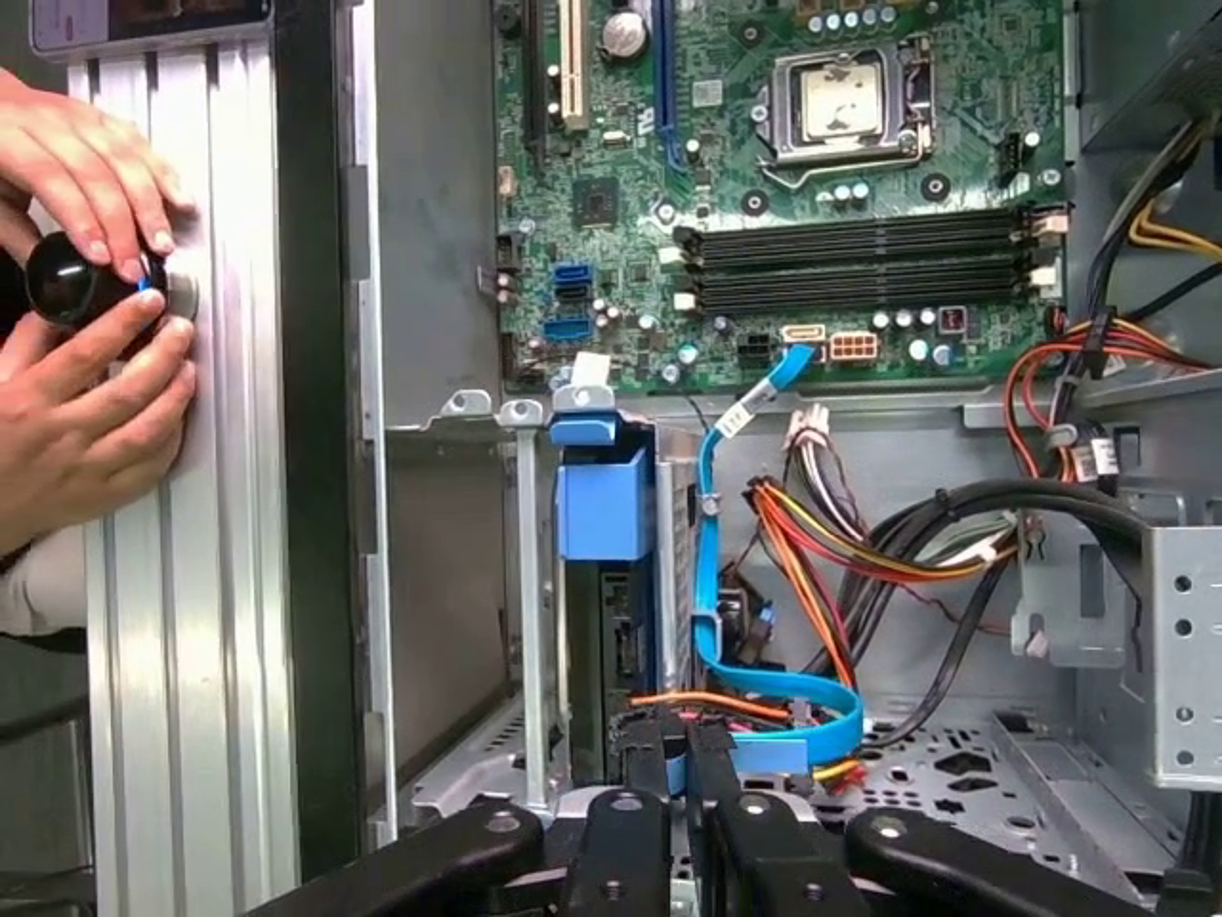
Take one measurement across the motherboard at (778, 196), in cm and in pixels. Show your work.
Real size: about 24.9 cm
Endpoints: (499, 196), (1064, 196)
Size in the image = 1064 - 499 = 565 px
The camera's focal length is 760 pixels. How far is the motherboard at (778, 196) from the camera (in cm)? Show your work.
Distance = focal length * real size / size in the image = 760 * 24.9 / 565 = 33.5 cm
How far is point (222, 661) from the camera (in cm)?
42.7
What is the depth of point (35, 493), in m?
0.39
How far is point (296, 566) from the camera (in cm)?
21.3
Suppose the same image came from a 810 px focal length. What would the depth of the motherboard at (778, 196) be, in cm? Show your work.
Distance = focal length * real size / size in the image = 810 * 24.9 / 565 = 35.7 cm
